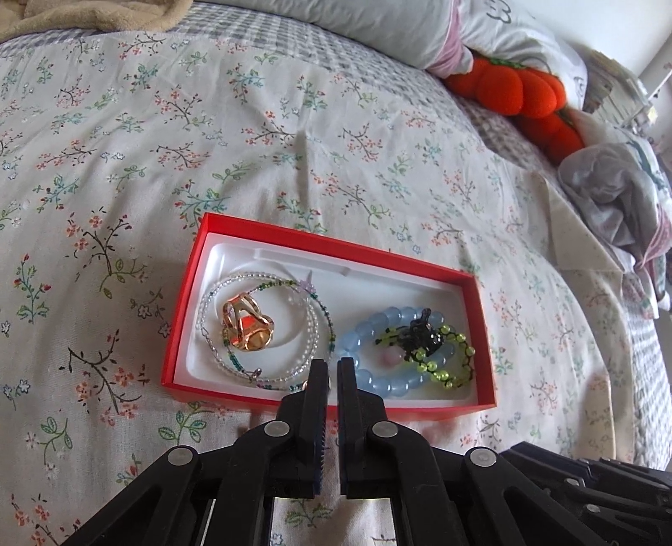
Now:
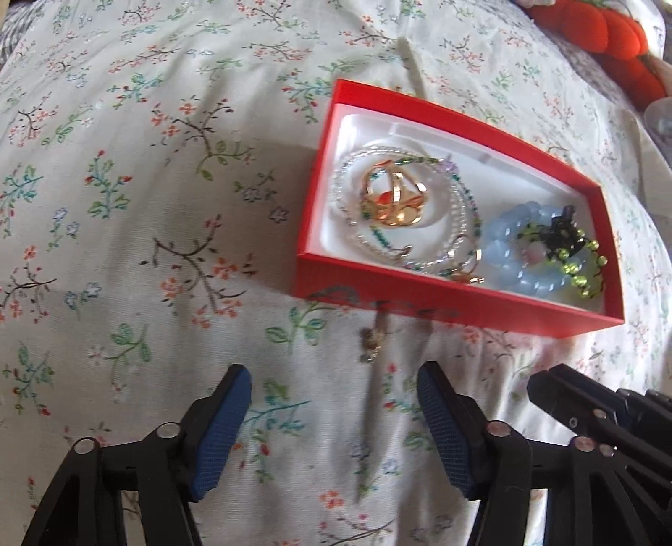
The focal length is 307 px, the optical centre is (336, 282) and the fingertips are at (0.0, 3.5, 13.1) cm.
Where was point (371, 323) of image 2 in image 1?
[246, 423]
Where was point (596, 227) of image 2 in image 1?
[468, 316]
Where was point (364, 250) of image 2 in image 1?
[224, 371]
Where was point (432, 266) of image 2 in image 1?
[284, 382]
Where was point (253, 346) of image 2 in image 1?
[149, 441]
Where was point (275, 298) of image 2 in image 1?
[165, 403]
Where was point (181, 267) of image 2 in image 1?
[90, 374]
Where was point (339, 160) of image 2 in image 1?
[206, 289]
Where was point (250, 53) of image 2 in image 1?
[155, 159]
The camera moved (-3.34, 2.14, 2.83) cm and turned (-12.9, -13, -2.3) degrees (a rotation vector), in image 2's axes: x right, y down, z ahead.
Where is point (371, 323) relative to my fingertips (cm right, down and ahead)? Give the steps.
Same point in image 1: (246, 423)
Lens distortion: too large to triangulate
Estimated depth ≈ 15.1 cm
Right of the camera = (x - centre x) × depth / focal length = (371 - 336) × 15.1 / 307 = 1.7 cm
Down from the camera = (y - centre y) × depth / focal length = (323 - 282) × 15.1 / 307 = 2.0 cm
Offset = (right, down, depth) - fingertips = (1.7, 2.0, 15.1) - (0.0, 3.5, 13.1) = (1.7, -1.5, 2.0) cm
If I closed now, would that point be between the fingertips? no
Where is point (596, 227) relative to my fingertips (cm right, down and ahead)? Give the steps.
Same point in image 1: (468, 316)
Lens distortion: too large to triangulate
Estimated depth ≈ 13.9 cm
Right of the camera ≈ 16.3 cm
Down from the camera ≈ -3.5 cm
Offset = (right, down, depth) - fingertips = (16.3, -3.5, 13.9) - (0.0, 3.5, 13.1) = (16.3, -7.0, 0.8) cm
If I closed now, would that point be between the fingertips? no
